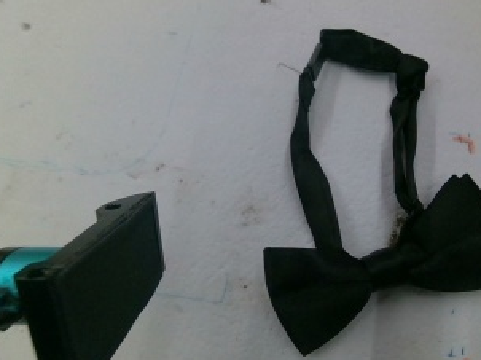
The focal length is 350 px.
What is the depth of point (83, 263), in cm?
5.9
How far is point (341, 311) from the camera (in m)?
0.14
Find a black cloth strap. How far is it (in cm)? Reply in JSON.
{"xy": [322, 282], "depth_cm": 13.9}
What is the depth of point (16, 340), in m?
0.17
